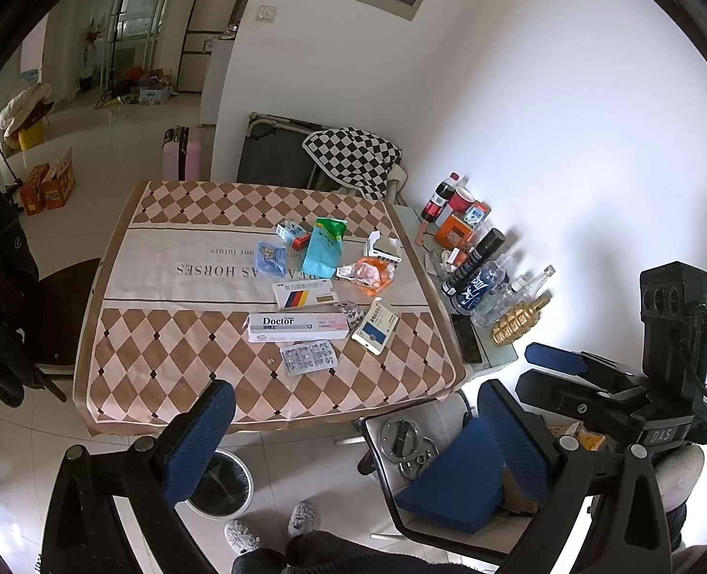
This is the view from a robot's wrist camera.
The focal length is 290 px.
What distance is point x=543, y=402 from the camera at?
~11.8 cm
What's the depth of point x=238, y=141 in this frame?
~135.3 cm
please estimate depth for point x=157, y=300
~52.4 cm
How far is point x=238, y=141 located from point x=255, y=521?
~181.0 cm
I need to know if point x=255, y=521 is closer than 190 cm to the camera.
Yes
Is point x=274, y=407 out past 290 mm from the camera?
Yes
